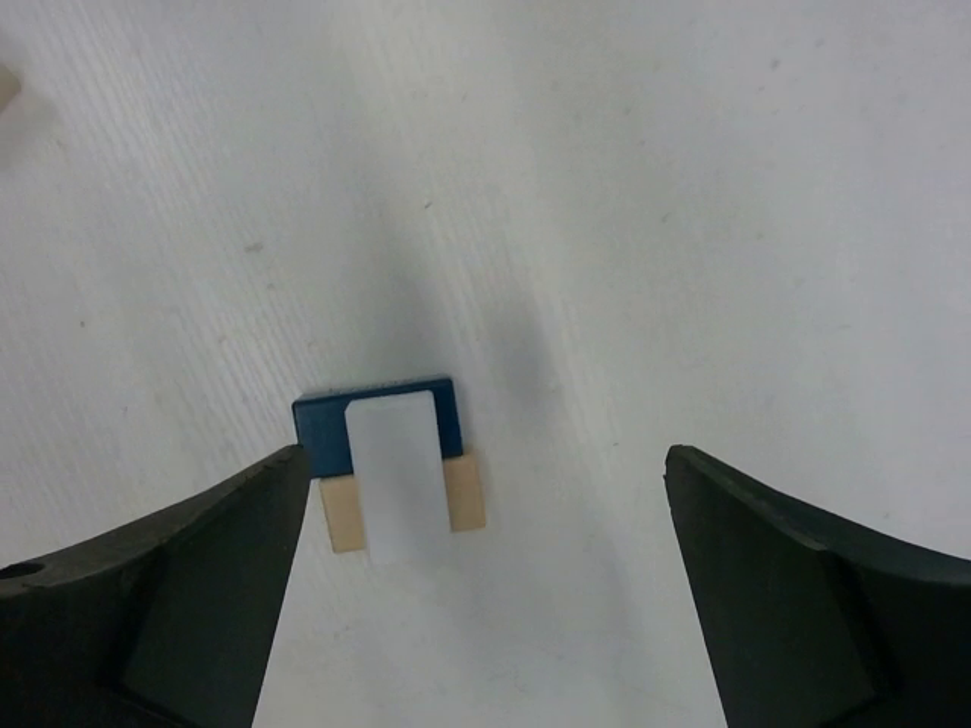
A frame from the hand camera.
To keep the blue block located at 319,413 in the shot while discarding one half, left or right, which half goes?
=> right
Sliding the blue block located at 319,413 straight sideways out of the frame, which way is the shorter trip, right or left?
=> left
